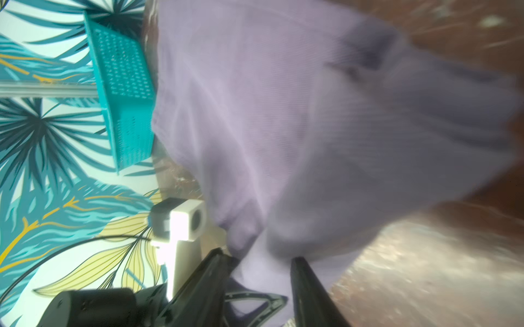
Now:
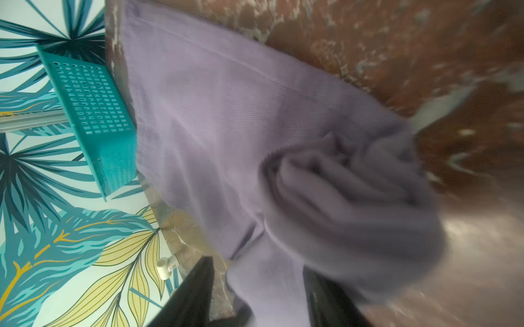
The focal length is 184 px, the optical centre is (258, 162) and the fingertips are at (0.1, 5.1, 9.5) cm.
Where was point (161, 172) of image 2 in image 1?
[172, 131]
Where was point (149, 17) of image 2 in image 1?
out of view
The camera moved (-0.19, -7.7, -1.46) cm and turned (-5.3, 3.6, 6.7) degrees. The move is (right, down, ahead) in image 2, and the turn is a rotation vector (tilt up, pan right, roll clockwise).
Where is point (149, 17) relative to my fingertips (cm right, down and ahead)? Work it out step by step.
Match in image 1: out of view, so can't triangulate
Depth ≈ 17.6 cm
Right of the camera ≈ -10.5 cm
Down from the camera ≈ -13.0 cm
Offset = (right, down, depth) − fingertips = (-10.5, -13.0, 17.6) − (0.1, 5.1, 9.5) = (-10.6, -18.1, 8.1) cm
Is that point where the fingertips would close? no
